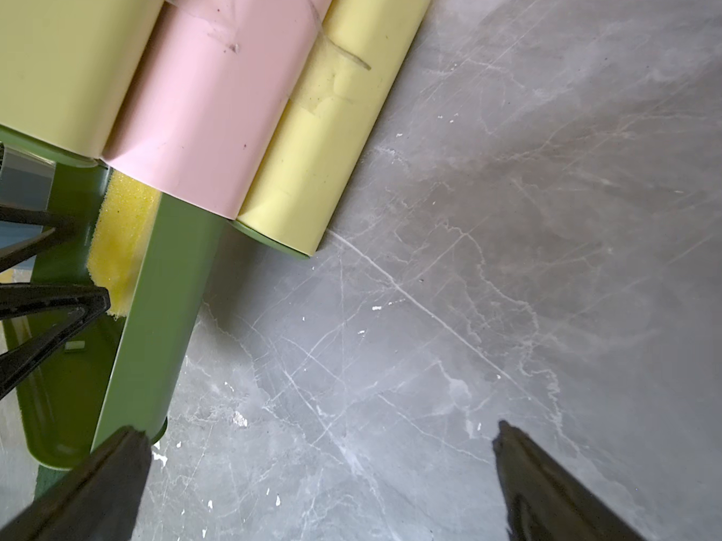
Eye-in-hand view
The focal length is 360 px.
Operator: What's the left-right separation from the fingertips to the yellow sponge located at (118, 240)?
a. left: 13.9 cm
b. right: 13.9 cm
Robot: a
Operator: Looking down the gripper's axis, how far ahead of the tips is the yellow sponge located at (118, 240)?
a. 25.3 cm
b. 38.4 cm
c. 16.7 cm
Robot: c
